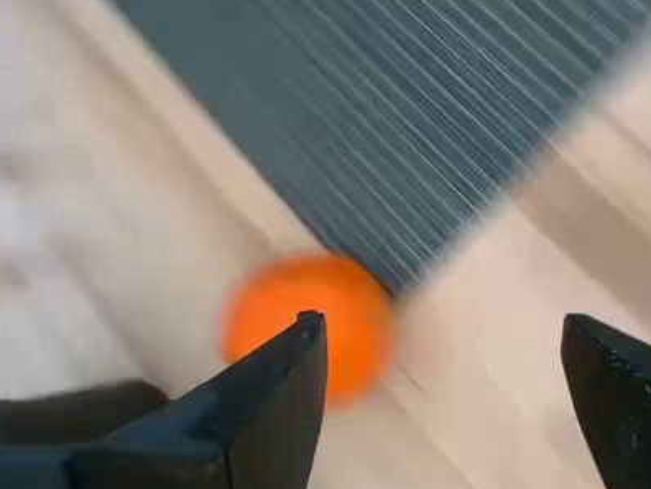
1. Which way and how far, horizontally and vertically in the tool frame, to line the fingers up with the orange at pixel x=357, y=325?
2.8 centimeters to the left and 5.0 centimeters down
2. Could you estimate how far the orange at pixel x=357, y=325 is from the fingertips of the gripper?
Around 10.8 centimeters
